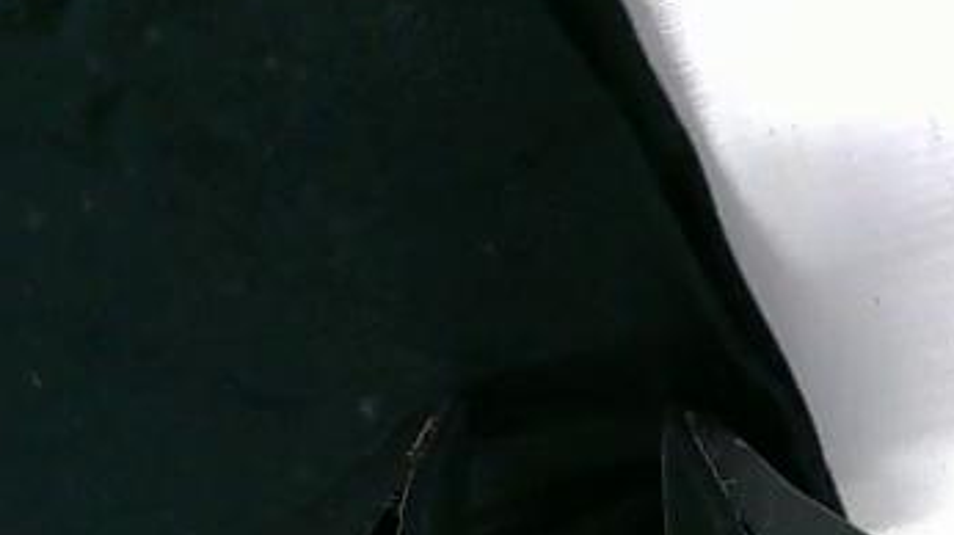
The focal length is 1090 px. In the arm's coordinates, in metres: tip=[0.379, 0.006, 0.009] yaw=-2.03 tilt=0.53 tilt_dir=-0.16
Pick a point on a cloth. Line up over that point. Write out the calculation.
Cloth: at (180, 114)
Where the gripper would land: (570, 402)
Error right in the picture ≈ -0.055 m
Error up in the picture ≈ 0.041 m
Picture right, in the arm's axes = (cos(yaw), sin(yaw)) = (cos(-2.03), sin(-2.03)) = (-0.443, -0.896)
Picture up, in the arm's axes = (-sin(yaw), cos(yaw)) = (0.896, -0.443)
Move = error right * picture right + error up * picture up = -0.055 * (-0.443, -0.896) + 0.041 * (0.896, -0.443) = (0.061, 0.031) m
Goal = tip + move = (0.379, 0.006) + (0.061, 0.031) = (0.440, 0.037) m
Length of the move = sqrt(0.061^2 + 0.031^2) = 0.068 m
Lined up to begin with (within 0.02 m)? 0.068 >= 0.02, so no
